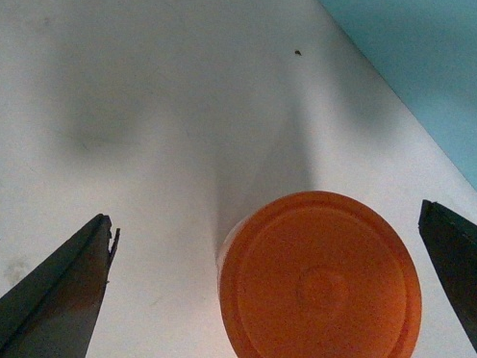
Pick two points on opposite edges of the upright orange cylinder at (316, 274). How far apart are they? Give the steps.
Real span ~ 4.4 cm
Endpoints: (220, 274), (416, 274)
Apparent span = 416 - 220 = 196 px
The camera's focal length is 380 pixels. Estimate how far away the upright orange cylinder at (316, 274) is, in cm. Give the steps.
Depth = focal length * real span / apparent span = 380 * 4.4 / 196 = 8.5 cm
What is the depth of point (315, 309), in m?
0.083
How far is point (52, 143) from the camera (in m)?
0.161
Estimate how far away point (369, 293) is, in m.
0.084
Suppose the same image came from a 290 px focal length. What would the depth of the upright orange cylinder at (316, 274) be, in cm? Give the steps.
Depth = focal length * real span / apparent span = 290 * 4.4 / 196 = 6.5 cm
